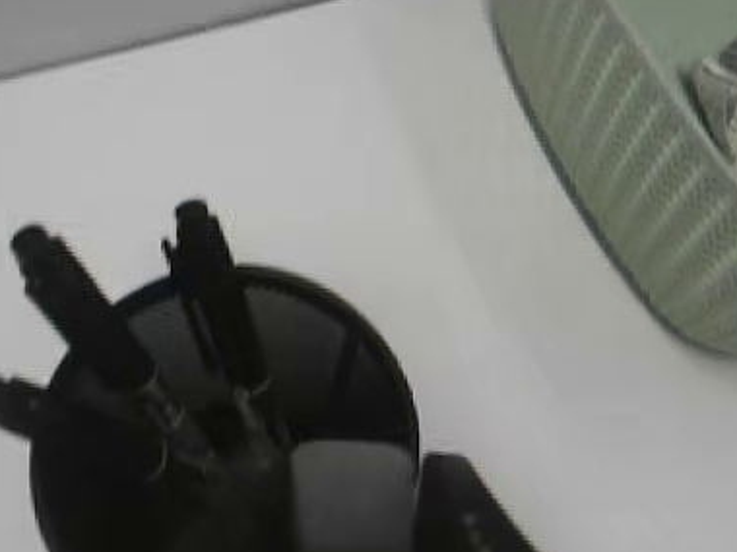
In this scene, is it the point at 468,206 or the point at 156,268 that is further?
the point at 468,206

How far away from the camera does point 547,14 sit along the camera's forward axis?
319 millimetres

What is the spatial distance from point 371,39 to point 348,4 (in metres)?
0.019

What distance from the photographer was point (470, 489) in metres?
0.106

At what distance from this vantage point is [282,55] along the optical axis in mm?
368

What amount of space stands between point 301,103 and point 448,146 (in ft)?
0.190

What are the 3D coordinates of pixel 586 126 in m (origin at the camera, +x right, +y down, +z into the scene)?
(0.072, -0.049, 0.317)

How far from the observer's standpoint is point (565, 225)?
13.71 inches

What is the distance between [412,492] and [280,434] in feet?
0.398

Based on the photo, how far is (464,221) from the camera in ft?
1.130

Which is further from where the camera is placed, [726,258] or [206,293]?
[726,258]

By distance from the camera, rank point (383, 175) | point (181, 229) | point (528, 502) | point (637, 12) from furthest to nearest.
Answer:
point (637, 12), point (383, 175), point (528, 502), point (181, 229)

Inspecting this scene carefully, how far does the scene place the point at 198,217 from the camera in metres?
0.183

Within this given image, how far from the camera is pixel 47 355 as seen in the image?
0.305m

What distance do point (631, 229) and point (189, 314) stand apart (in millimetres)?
166

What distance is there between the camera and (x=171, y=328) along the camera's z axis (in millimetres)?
215

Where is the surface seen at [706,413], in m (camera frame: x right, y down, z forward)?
(0.111, 0.045, 0.322)

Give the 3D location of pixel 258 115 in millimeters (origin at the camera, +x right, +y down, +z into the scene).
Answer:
(-41, -60, 354)

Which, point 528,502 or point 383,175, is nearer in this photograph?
point 528,502

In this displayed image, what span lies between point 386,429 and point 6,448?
14.0 cm

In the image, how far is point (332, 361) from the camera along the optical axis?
0.222m

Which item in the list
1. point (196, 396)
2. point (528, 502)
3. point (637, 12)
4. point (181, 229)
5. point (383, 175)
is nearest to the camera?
point (181, 229)

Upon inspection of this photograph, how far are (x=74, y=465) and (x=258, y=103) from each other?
7.56 inches
